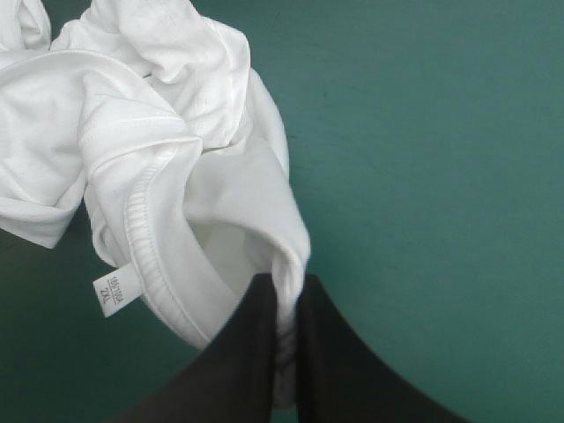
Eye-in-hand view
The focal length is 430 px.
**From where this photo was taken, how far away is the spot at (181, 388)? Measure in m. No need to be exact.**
0.07 m

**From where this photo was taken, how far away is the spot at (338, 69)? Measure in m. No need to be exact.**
0.30 m

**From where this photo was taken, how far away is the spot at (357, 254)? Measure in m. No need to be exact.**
0.29 m

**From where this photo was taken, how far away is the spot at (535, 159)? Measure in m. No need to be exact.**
0.29 m

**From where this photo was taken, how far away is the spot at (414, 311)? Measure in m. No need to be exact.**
0.29 m

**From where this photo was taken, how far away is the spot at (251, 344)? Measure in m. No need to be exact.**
0.08 m

